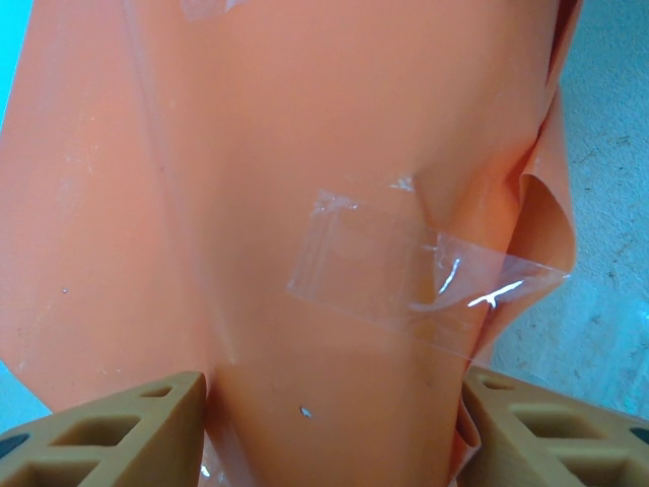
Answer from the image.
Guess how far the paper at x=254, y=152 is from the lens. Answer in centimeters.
About 8.9 centimeters.
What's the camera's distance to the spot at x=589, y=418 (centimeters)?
About 6.6 centimeters.
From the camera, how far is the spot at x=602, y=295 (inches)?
About 4.4 inches.
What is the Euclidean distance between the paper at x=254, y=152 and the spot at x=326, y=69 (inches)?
About 0.9 inches.
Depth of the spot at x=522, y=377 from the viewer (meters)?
About 0.120 meters.
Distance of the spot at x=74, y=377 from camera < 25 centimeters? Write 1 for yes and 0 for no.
1
